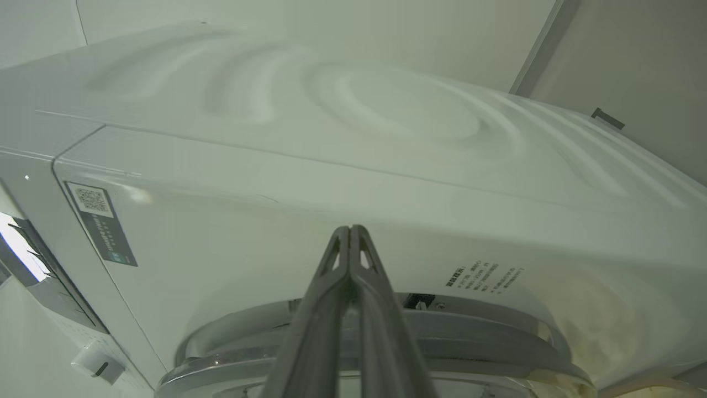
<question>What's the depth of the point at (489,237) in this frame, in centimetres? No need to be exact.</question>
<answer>13 centimetres</answer>
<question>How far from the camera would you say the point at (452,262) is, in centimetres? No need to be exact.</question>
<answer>14 centimetres</answer>
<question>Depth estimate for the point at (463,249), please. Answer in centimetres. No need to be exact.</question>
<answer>14 centimetres</answer>
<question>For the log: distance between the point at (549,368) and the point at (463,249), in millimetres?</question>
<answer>97 millimetres</answer>
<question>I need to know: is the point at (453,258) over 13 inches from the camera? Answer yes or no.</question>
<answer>No</answer>
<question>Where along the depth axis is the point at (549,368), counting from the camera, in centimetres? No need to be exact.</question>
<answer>16 centimetres</answer>
